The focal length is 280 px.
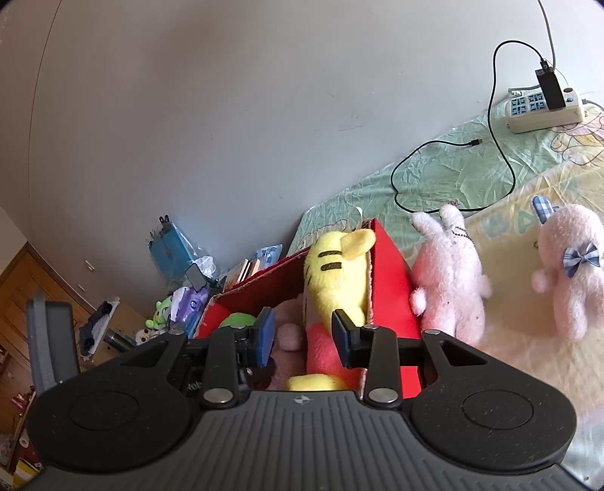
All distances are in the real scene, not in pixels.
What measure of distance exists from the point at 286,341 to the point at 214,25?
0.672 m

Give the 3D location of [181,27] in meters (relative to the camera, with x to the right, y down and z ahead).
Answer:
(-0.302, -0.536, 0.491)

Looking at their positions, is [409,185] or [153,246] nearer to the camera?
[409,185]

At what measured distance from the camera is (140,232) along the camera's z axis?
40.84 inches

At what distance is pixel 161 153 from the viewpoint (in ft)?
2.506

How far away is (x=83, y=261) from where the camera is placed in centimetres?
140.5

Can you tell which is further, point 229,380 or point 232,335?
point 232,335

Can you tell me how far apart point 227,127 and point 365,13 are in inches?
17.34

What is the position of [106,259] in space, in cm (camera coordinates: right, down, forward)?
(-108.9, 7.9, 128.5)

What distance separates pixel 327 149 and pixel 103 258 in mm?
1368

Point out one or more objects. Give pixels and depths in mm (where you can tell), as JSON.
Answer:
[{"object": "bed", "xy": [446, 178], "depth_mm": 449}, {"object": "white power strip", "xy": [544, 110]}, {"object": "black cable", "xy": [489, 121]}, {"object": "pink rabbit plush", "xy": [449, 276], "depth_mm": 249}, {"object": "blue bow", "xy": [574, 264]}]

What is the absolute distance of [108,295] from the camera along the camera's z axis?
5.302 feet

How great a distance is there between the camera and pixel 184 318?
2.631 feet

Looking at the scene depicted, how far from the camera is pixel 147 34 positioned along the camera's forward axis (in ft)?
1.649

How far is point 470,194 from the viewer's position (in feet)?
1.243

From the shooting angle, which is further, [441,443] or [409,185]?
[409,185]

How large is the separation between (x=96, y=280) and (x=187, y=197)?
128.2 centimetres

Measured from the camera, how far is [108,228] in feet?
3.561
